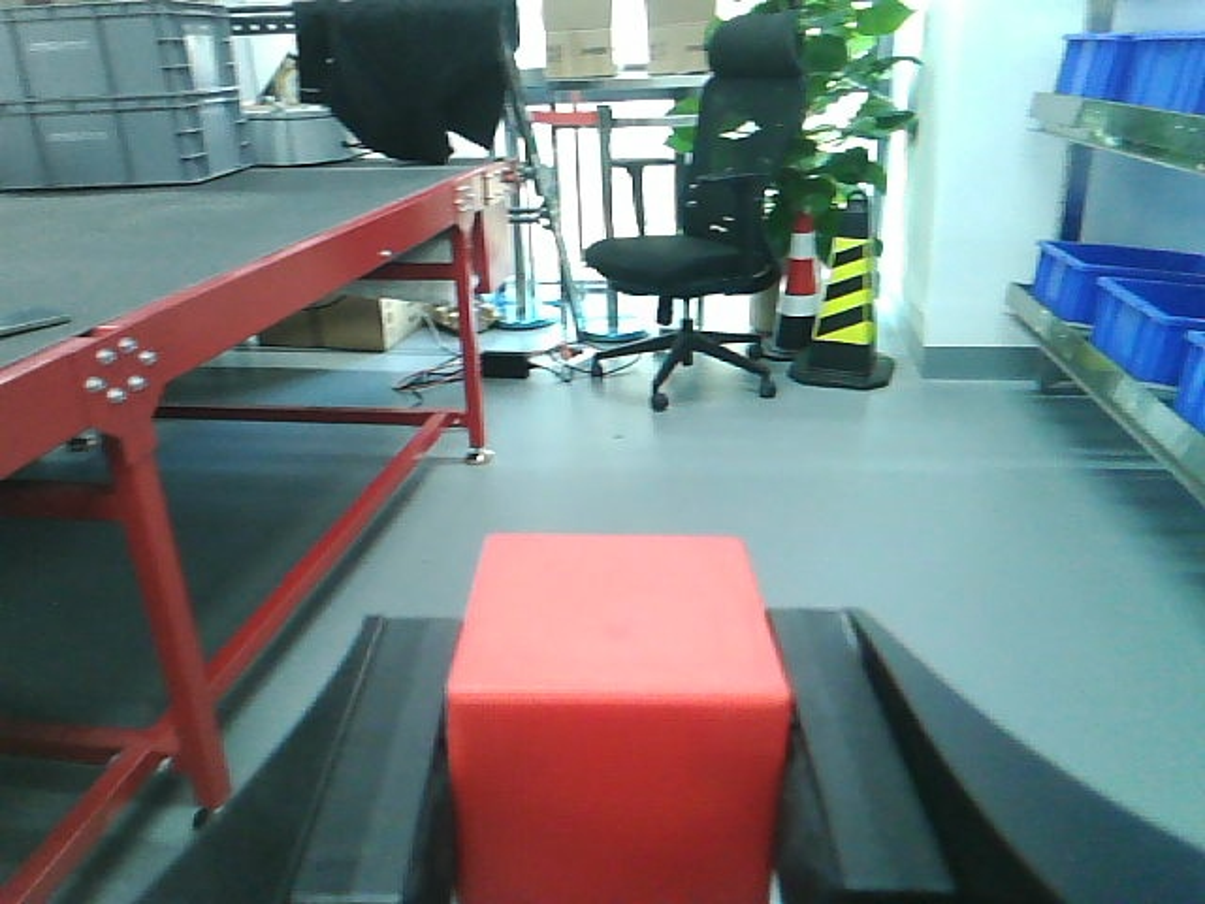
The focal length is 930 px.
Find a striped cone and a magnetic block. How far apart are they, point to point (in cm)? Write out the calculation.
Striped cone: pixel (801, 292), depth ≈ 323.3 cm
Magnetic block: pixel (622, 692), depth ≈ 8.6 cm
Offset in the image plane ≈ 83.3 cm
Depth offset = 323.3 − 8.6 = 314.7 cm
Straight-line distance = √(offset in the image plane² + depth offset²) = √(83.3² + 314.7²) = 325.5 cm
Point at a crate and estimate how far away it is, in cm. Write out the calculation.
Location: (164, 140)
Opposite edges: (121, 100), (126, 183)
Apparent size = √((126 − 121)² + (183 − 100)²) = 83 px
True size ≈ 20.0 cm
Distance from the camera = focal length × true size ÷ apparent size = 930 × 20.0 ÷ 83 = 224.1 cm
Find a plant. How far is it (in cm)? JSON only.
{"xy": [831, 164], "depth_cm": 311.6}
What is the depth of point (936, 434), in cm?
257.9
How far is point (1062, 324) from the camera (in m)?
2.30
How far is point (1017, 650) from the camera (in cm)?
168.0
